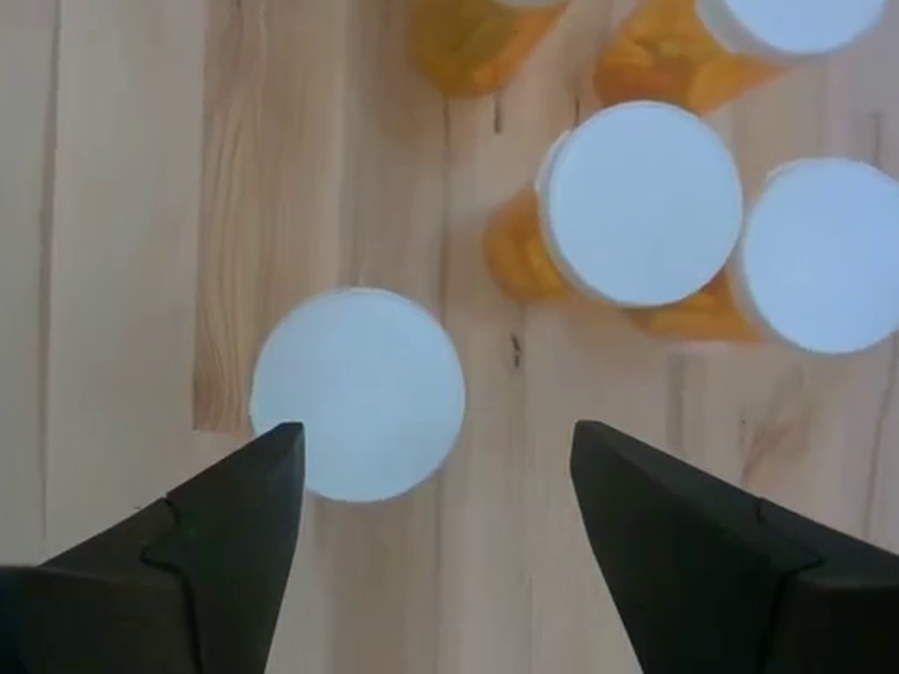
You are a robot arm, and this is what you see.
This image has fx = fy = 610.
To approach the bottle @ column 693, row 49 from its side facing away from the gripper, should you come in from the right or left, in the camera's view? right
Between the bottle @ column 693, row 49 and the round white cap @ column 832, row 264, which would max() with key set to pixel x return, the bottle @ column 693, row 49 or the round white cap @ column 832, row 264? the round white cap
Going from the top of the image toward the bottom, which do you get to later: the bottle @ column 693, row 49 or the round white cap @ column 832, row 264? the round white cap
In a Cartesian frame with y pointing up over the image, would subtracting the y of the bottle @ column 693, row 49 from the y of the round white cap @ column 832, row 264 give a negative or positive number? negative
